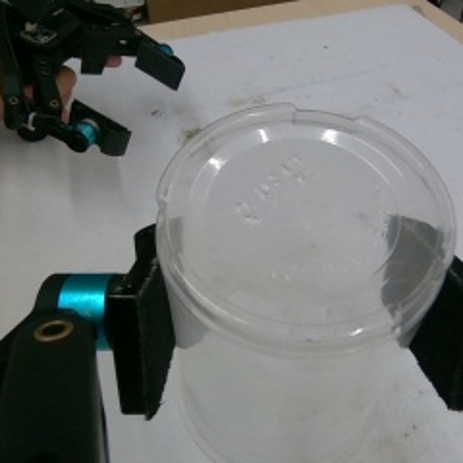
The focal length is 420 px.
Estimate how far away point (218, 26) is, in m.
0.519
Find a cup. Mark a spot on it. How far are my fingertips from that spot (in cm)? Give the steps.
Where the fingertips would meet: pixel (273, 255), depth: about 11.2 cm
Cup: pixel (305, 224), depth: about 8.4 cm
Forward = object depth - fingertip depth = 8.4 - 11.2 = -2.8 cm
Right of the fingertips: about 0.4 cm
Down from the fingertips: about -0.8 cm
Distance = sqrt(forward^2 + right^2 + down^2) = sqrt((-2.8)^2 + 0.4^2 + (-0.8)^2) = 2.9 cm
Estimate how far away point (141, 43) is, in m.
0.323
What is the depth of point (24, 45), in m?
0.266
